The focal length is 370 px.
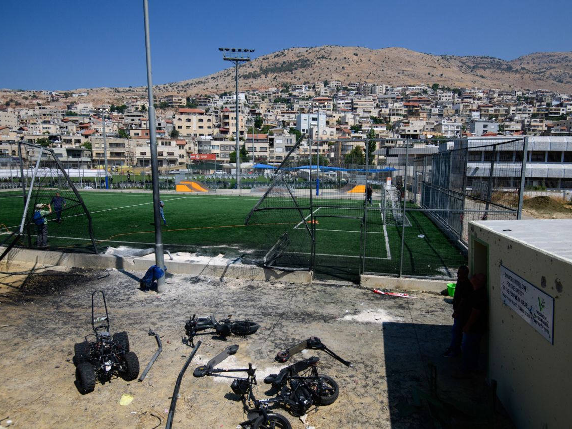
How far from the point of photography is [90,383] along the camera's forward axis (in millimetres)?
5346

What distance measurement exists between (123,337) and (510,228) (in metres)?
6.47

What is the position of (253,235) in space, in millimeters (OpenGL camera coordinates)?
(-1441, -953, -16570)

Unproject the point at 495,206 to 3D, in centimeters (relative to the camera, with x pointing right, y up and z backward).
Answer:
(641, 24, -1116)

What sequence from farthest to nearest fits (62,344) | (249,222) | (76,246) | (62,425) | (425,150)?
(425,150) → (76,246) → (249,222) → (62,344) → (62,425)

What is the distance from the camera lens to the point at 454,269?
11.4 m

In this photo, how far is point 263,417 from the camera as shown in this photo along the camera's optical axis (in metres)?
4.57

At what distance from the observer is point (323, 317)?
8160 mm

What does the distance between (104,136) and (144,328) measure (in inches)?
1756

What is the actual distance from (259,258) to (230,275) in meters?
1.84

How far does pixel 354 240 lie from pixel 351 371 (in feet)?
33.3

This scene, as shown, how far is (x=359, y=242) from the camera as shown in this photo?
15.3m

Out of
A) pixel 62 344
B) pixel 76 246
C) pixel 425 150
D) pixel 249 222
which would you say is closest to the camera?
pixel 62 344

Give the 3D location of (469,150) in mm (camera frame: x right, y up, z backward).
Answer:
(6949, 2413, -13813)

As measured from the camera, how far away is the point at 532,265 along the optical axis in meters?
4.19

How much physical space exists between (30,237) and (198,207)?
45.8 feet

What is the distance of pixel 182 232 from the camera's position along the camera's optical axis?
17.5 metres

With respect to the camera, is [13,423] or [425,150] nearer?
[13,423]

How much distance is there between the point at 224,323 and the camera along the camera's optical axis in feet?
24.3

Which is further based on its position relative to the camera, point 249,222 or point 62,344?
point 249,222

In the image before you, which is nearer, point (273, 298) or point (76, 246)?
point (273, 298)

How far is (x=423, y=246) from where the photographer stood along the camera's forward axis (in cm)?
1480

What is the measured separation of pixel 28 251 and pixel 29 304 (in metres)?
4.65
